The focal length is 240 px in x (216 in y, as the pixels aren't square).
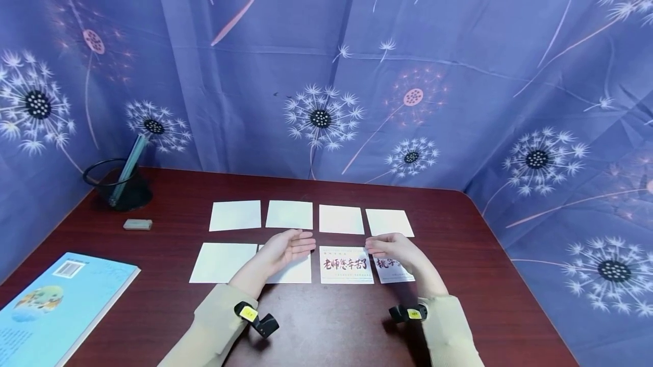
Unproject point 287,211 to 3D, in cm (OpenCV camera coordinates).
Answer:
(-8.7, 7.6, 59.8)

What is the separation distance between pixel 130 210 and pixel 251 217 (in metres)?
0.255

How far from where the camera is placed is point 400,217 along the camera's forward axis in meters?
0.637

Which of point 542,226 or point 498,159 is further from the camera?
point 498,159

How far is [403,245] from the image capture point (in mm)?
447

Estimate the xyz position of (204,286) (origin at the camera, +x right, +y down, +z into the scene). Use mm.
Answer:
(-217, 209, 442)

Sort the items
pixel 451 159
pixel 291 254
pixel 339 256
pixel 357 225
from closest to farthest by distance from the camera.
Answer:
pixel 291 254 → pixel 339 256 → pixel 357 225 → pixel 451 159

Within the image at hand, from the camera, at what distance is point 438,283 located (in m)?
0.400

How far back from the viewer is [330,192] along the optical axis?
0.681 meters

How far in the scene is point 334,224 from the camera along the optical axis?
58.9 centimetres

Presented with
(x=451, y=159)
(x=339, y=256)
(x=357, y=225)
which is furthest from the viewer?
(x=451, y=159)

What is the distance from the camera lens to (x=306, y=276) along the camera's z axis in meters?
0.486

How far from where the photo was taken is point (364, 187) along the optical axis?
28.30 inches

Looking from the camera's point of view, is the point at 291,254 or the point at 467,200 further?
the point at 467,200

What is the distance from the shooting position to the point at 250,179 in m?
0.681

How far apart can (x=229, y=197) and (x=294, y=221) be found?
183 mm

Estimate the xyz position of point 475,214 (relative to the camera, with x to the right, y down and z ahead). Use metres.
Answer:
(0.432, 0.099, 0.689)

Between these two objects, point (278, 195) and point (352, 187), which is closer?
point (278, 195)

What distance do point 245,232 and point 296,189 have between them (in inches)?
7.65

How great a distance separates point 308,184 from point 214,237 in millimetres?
293

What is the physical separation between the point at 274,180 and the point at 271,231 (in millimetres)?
192

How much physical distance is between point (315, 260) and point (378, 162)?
0.327 metres

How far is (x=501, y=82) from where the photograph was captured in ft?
1.640
